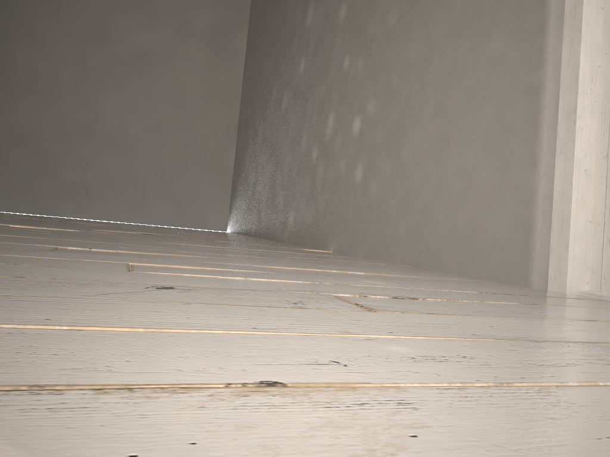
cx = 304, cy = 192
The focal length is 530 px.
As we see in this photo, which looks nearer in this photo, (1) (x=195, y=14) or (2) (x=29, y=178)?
(2) (x=29, y=178)

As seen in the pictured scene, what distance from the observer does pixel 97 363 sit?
344 mm

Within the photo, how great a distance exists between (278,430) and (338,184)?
8.18 feet

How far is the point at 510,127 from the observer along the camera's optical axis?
60.4 inches

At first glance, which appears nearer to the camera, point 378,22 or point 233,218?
point 378,22

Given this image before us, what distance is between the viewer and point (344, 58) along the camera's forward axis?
287cm

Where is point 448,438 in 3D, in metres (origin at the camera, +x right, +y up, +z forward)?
(0.07, -0.13, 0.27)

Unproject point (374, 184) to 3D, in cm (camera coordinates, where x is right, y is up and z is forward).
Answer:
(31, 3, 234)

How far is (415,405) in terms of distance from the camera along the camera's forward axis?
0.32 meters

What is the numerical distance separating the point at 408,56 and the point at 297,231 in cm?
147

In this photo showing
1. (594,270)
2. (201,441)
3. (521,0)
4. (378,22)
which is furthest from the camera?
(378,22)

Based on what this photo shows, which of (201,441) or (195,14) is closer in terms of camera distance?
(201,441)

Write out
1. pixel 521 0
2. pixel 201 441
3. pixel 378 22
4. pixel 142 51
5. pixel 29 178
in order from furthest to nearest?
pixel 142 51, pixel 29 178, pixel 378 22, pixel 521 0, pixel 201 441

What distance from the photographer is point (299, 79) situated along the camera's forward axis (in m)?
3.62

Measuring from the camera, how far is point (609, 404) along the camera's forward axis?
14.2 inches

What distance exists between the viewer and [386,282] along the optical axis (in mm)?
1143

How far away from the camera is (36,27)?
16.6ft

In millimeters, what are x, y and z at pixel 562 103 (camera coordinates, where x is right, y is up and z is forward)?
(690, 238, 1416)

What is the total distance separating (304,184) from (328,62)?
76 centimetres

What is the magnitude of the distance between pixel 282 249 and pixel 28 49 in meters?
3.95

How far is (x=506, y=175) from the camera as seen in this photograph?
5.01ft

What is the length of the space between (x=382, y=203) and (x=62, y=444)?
2.07 metres

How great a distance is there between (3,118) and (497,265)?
4885 mm
